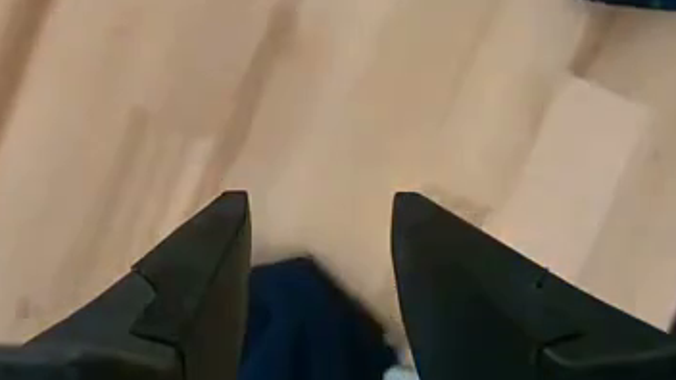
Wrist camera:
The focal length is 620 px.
If the end effector travels 20 cm straight along where it's pointed, does it stop short of the navy cloth near (x=315, y=354)?
1) Yes
2) No
2
Which way, up or down in its own camera frame, should the end effector shift to point directly at the navy cloth near (x=315, y=354)?
1) up
2) down
2
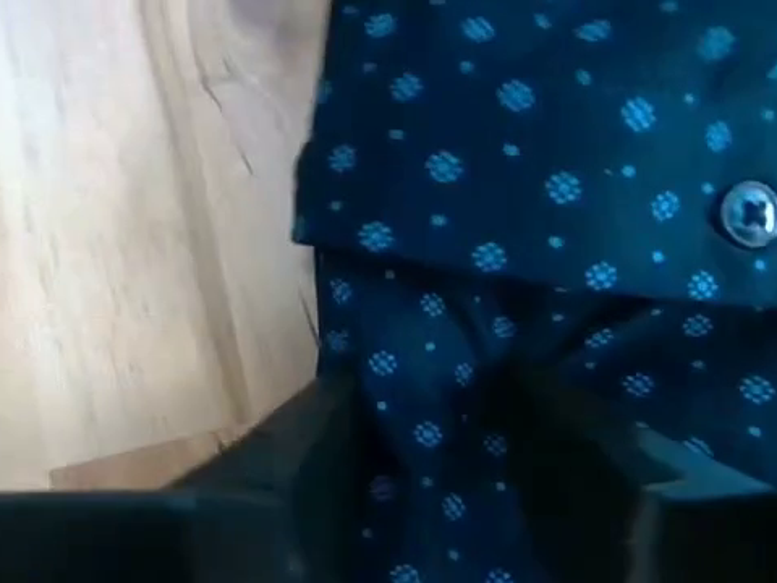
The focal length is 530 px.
Which way, up or down in its own camera frame, should the end effector shift to point directly at the garment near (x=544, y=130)?
1) down
2) up
2
